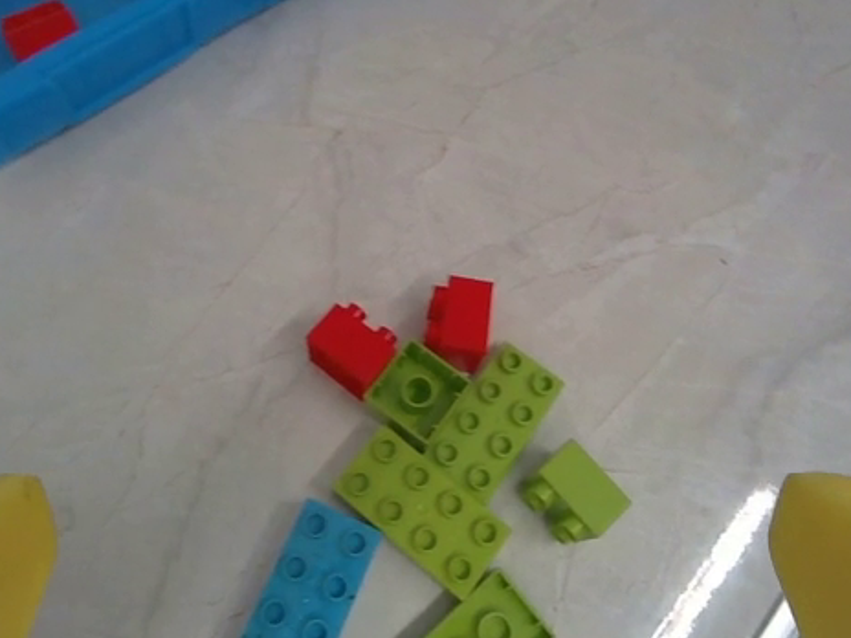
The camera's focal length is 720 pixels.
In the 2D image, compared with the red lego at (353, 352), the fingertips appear lower.
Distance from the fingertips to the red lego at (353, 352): 19.2 cm.
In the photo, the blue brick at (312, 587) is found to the left of the gripper.
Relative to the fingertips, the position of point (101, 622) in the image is lower.
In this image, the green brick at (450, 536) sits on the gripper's right.
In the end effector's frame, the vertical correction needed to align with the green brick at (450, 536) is 14.4 cm down.
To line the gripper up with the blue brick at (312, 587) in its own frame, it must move 15.1 cm down.
